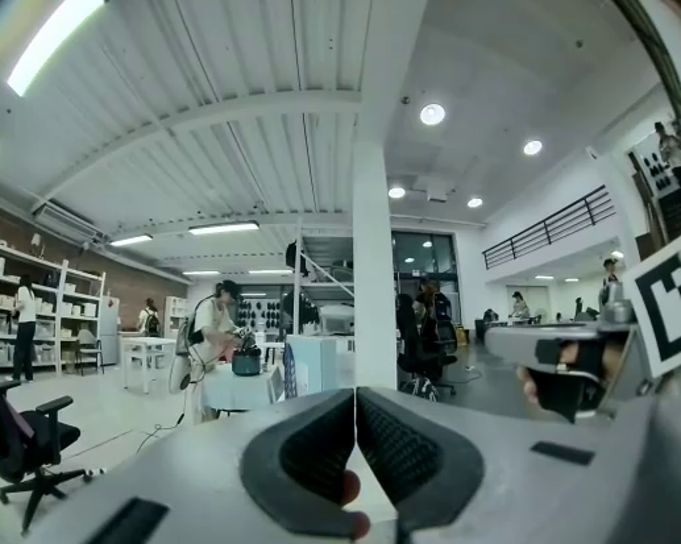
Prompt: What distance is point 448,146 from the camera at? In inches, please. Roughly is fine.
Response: About 189 inches

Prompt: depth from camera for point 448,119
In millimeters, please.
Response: About 3968 millimeters

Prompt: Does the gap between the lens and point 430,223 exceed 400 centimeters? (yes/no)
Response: Yes

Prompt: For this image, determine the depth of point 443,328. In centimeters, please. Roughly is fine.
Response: About 234 centimeters

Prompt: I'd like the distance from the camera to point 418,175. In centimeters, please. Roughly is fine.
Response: About 607 centimeters

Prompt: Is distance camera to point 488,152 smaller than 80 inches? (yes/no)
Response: No

